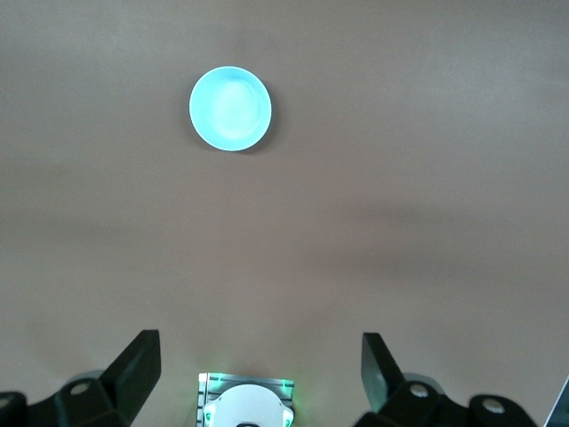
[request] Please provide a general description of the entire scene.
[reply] A light blue bowl rests on a plain, greyish-beige surface in the upper part of the view. Along the lower edge, two black gripper fingers are visible on either side of a white, rounded component with a greenish glow. The surface is otherwise largely empty, with a few soft shadows across it.
[request] What's the depth of the spot at column 492, row 44 in this frame? Round it.
[reply] Maybe 20 inches.
[request] Along the viewing direction, how far away is the spot at column 458, row 79? Round it.
[reply] Somewhere near 21 inches.
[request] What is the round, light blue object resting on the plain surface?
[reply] A light blue bowl.
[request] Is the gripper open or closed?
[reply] The gripper is open, with its two dark fingers set apart.
